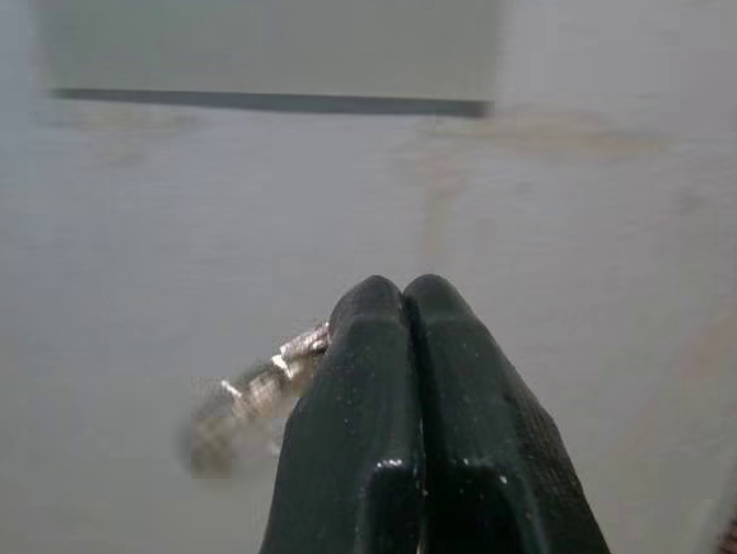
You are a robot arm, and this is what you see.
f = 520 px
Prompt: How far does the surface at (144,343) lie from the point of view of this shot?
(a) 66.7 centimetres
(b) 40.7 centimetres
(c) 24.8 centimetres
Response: b

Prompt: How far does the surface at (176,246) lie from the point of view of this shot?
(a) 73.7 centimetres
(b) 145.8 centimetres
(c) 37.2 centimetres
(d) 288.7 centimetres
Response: c

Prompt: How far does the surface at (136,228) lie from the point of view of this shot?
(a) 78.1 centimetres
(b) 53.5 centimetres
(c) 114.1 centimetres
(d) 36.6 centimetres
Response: d

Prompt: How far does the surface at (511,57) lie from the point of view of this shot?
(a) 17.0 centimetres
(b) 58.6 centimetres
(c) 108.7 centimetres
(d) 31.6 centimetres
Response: d

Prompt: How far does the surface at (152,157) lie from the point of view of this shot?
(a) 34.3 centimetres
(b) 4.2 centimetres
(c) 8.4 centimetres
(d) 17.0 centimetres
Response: a

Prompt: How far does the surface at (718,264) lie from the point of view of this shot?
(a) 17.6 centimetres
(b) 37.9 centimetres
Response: b

